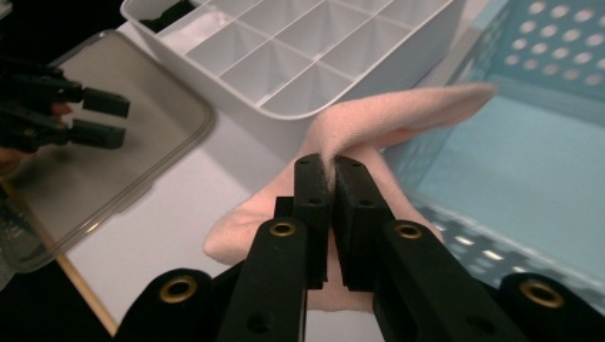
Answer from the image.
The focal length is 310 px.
Depth of the surface at column 211, row 116 from the viewer?
0.329 m.

Which object, the pink cloth at column 385, row 124 or the surface at column 160, row 190, has more distance to the camera?
The surface at column 160, row 190.

For this image, determine the depth of the surface at column 385, row 314.
0.071 m.

Is the surface at column 169, row 77 more than 0.5 m from where the picture was taken? Reply YES or NO.
NO.

How far away does the surface at column 484, row 237 sit from the point where this was shot?
0.155 m.

